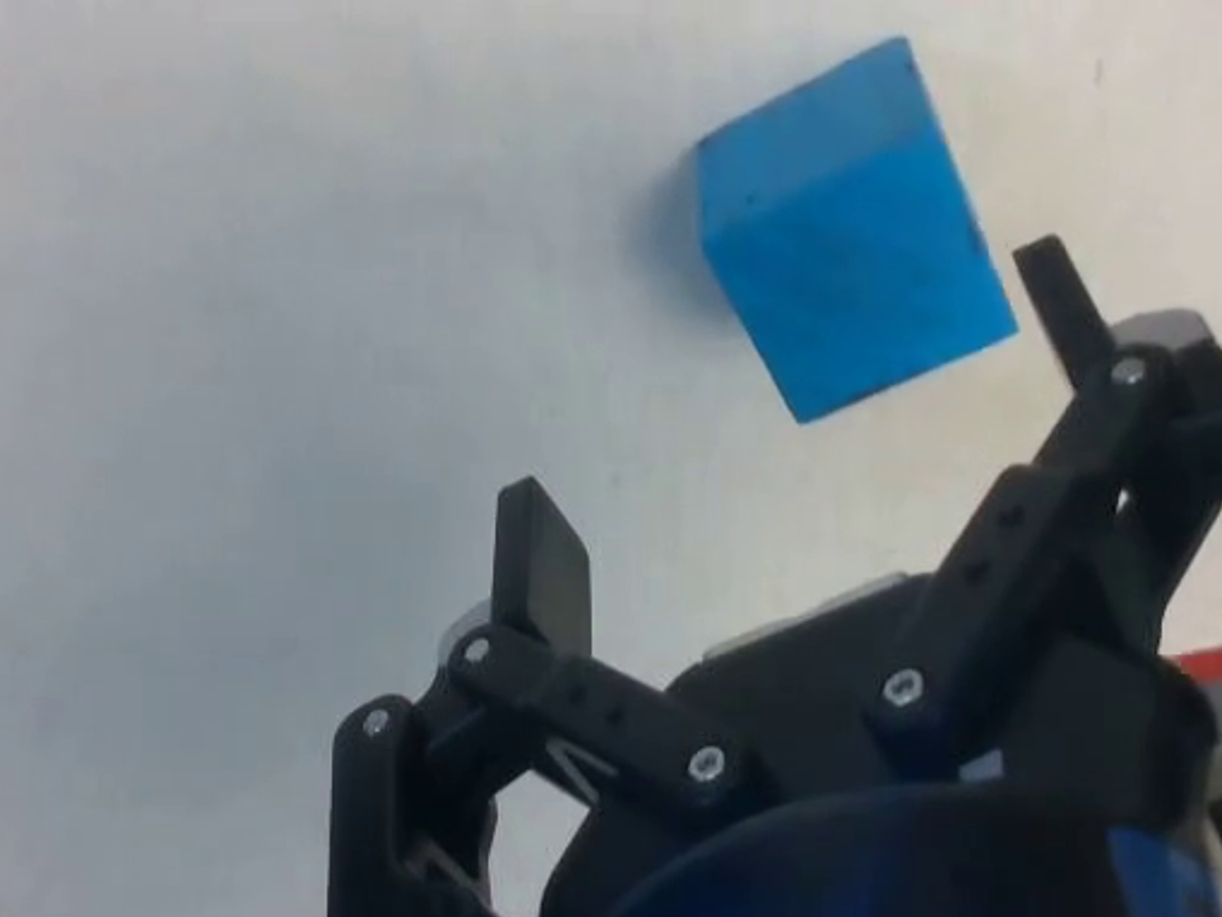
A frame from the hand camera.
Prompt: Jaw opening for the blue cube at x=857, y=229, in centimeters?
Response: 5 cm

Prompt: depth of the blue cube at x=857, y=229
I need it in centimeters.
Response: 28 cm

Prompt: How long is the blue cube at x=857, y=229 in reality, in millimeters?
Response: 69 mm

